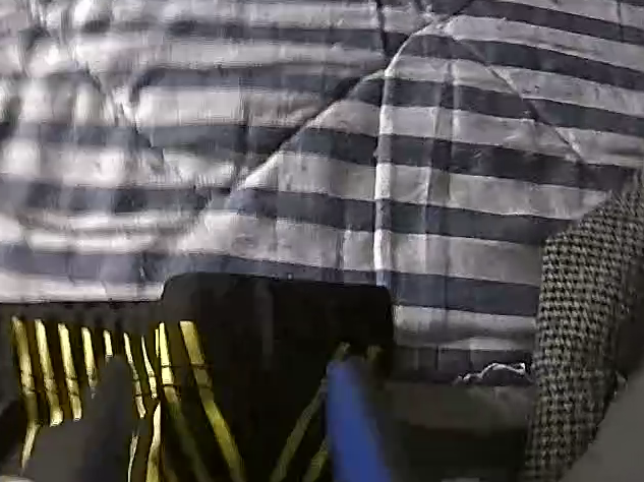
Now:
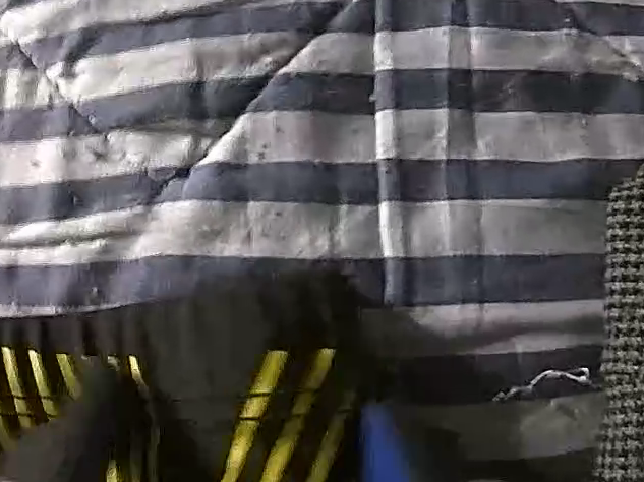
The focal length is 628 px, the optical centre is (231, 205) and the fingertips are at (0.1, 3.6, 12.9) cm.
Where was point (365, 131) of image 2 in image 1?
[367, 178]
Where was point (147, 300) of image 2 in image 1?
[189, 288]
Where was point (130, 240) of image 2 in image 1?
[178, 238]
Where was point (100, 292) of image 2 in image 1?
[148, 275]
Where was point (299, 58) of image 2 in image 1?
[323, 116]
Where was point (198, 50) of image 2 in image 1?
[246, 98]
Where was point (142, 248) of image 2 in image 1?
[188, 245]
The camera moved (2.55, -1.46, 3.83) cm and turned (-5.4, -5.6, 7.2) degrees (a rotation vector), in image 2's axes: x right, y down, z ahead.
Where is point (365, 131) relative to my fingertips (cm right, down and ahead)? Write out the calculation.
Same point in image 1: (367, 178)
Lens distortion: small
Corrected for the turn = (367, 178) rotated by (5.4, 5.6, -7.2) degrees = (426, 95)
Parallax in x = 426 - 365 = 61 px
Pixels from centre = 426 - 231 = 195 px
Depth = (focal length * move right - pixels from centre * move ahead) / parallax = (628 * 2.55 - 195 * 3.83) / 61 = (1601.4 - 746.85) / 61 = 854.55 / 61 = 14.0 cm
Right of the camera = (x - centre x) * depth / focal length = (365 - 231) * 14.0 / 628 = 3.0 cm
Down from the camera = (y - centre y) * depth / focal length = (131 - 205) * 14.0 / 628 = -1.6 cm
From the fingertips = (right, down, depth) - fingertips = (3.0, -1.6, 14.0) - (0.1, 3.6, 12.9) = (2.9, -5.2, 1.1) cm
If I closed now, would that point be between the fingertips? no
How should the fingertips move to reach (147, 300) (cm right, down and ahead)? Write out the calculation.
Same point in image 1: (189, 288)
Lens distortion: small
Corrected for the turn = (189, 288) rotated by (5.4, 5.6, -7.2) degrees = (257, 229)
Parallax in x = 257 - 147 = 110 px
Pixels from centre = 257 - 231 = 26 px
Depth = (focal length * move right - pixels from centre * move ahead) / parallax = (628 * 2.55 - 26 * 3.83) / 110 = (1601.4 - 99.58) / 110 = 1501.82 / 110 = 13.7 cm
Right of the camera = (x - centre x) * depth / focal length = (147 - 231) * 13.7 / 628 = -1.8 cm
Down from the camera = (y - centre y) * depth / focal length = (300 - 205) * 13.7 / 628 = 2.1 cm
From the fingertips = (right, down, depth) - fingertips = (-1.8, 2.1, 13.7) - (0.1, 3.6, 12.9) = (-1.9, -1.5, 0.8) cm
If I closed now, would that point be between the fingertips? maybe
